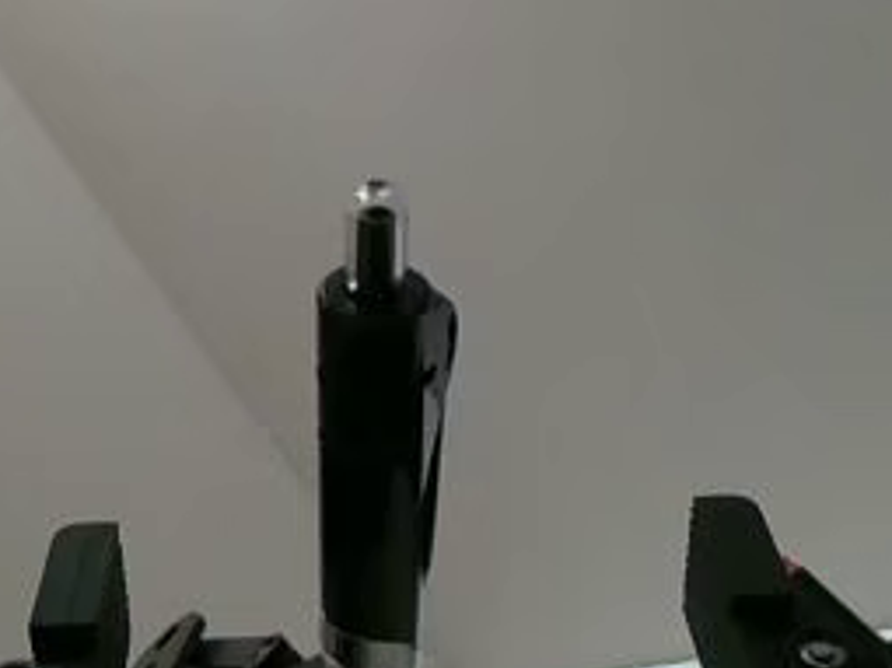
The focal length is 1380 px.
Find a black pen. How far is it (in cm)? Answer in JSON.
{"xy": [386, 323], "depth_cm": 13.1}
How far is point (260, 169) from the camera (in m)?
0.82
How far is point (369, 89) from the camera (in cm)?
69.9
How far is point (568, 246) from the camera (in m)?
0.65
